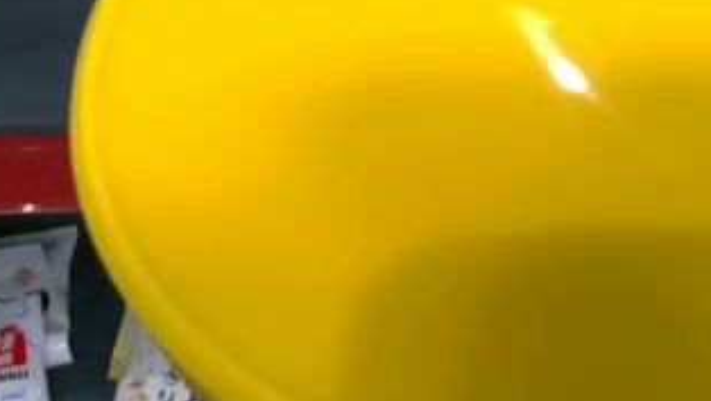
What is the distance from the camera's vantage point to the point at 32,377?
0.732 metres

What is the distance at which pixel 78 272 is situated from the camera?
849mm

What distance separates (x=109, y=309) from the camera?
0.814 metres

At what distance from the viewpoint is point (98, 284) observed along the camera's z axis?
2.739ft

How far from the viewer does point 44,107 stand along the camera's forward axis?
408 millimetres

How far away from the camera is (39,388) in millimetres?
730

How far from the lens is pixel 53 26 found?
46.6 centimetres
